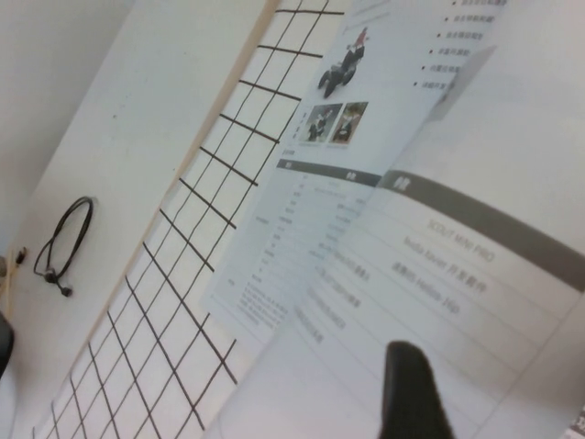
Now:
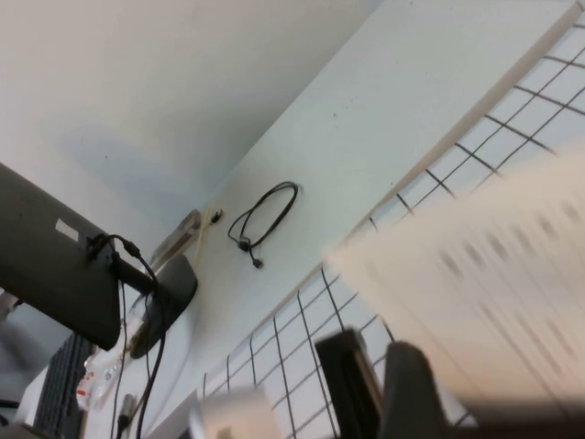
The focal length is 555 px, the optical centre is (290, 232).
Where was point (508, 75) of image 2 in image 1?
[251, 38]
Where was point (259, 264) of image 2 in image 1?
[68, 292]
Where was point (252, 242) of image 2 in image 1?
[57, 271]
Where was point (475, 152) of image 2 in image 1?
[236, 119]
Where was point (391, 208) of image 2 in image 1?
[176, 194]
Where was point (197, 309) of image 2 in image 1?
[18, 359]
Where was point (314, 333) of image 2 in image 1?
[128, 344]
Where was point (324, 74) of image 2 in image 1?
[99, 79]
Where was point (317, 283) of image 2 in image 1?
[123, 292]
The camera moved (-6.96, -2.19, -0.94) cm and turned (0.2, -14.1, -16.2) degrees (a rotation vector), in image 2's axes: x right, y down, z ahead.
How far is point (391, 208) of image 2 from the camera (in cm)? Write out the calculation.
In image 1: (176, 194)
Lens distortion: small
Without the rotation = (176, 194) rotated by (-0.2, 14.1, 16.2) degrees = (327, 186)
Shift in x = 327 - 391 = -64 px
Pixels from centre = 327 - 290 = 37 px
Depth = (focal length · move right - pixels from centre · move ahead) / shift = (555 · (-6.96) - 37 · (-0.94)) / (-64) = (-3862.8 - (-34.78)) / (-64) = -3828.02 / (-64) = 59.8 cm
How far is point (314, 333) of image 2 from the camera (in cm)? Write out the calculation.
In image 1: (128, 344)
Lens distortion: small
Without the rotation = (128, 344) rotated by (-0.2, 14.1, 16.2) degrees = (244, 312)
Shift in x = 244 - 314 = -70 px
Pixels from centre = 244 - 290 = -46 px
Depth = (focal length · move right - pixels from centre · move ahead) / shift = (555 · (-6.96) - (-46) · (-0.94)) / (-70) = (-3862.8 - 43.24) / (-70) = -3906.04 / (-70) = 55.8 cm
